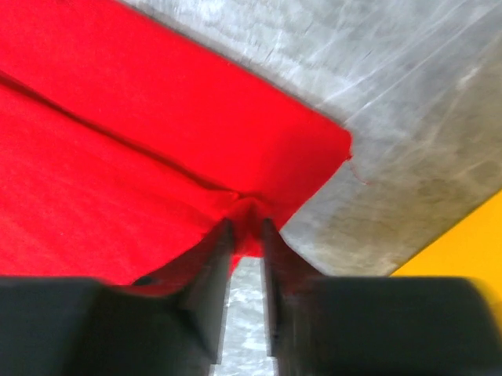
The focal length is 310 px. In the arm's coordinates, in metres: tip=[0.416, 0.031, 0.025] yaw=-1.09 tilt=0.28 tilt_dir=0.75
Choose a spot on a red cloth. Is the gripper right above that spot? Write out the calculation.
Red cloth: pixel (140, 139)
Where the gripper would land: (247, 219)
Gap right in the image ≈ -0.046 m
Gap up in the image ≈ 0.041 m
Image right, in the arm's axes = (cos(yaw), sin(yaw)) = (cos(-1.09), sin(-1.09)) = (0.462, -0.887)
Image up, in the arm's axes = (-sin(yaw), cos(yaw)) = (0.887, 0.462)
Move = gap right × image right + gap up × image up = -0.046 × (0.462, -0.887) + 0.041 × (0.887, 0.462) = (0.015, 0.060) m
Goal = tip + move = (0.416, 0.031) + (0.015, 0.060) = (0.431, 0.091) m
Length of the move = √(0.015² + 0.060²) = 0.062 m
Lined up (within 0.02 m)? 0.062 ≥ 0.02, so no
